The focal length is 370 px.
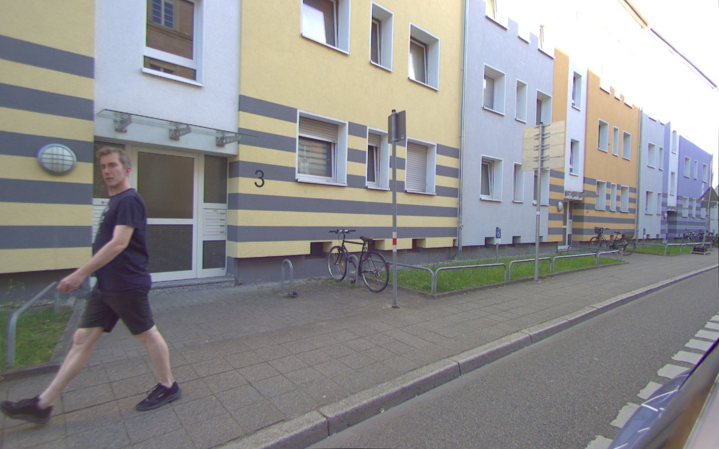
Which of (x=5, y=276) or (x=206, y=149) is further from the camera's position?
(x=206, y=149)

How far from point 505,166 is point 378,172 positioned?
18.5 ft

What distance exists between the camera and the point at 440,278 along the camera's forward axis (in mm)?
7076

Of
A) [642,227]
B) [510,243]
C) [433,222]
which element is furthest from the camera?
[642,227]

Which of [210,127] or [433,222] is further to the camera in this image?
[433,222]

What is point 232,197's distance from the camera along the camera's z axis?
6.67m

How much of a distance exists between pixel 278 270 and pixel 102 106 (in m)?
3.74

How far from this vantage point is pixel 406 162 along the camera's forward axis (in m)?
9.70

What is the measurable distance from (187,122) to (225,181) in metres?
1.23

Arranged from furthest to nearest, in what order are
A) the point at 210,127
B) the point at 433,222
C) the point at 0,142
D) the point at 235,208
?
the point at 433,222, the point at 235,208, the point at 210,127, the point at 0,142

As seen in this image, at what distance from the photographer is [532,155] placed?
346 inches

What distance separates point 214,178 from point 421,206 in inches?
210

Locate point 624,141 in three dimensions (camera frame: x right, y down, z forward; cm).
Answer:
(1401, -392, 1927)

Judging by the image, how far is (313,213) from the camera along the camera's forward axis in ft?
24.9

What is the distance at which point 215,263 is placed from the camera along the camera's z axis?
6757mm

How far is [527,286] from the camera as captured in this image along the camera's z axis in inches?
301

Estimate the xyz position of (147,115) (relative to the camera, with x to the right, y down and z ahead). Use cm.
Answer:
(-313, -152, 561)

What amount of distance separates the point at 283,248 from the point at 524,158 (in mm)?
6058

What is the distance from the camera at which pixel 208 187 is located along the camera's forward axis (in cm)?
665

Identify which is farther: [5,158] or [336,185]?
[336,185]

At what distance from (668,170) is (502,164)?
1857cm

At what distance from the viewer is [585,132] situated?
16.4 meters

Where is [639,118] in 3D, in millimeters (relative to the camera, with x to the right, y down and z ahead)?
(15714, -5389, 20539)
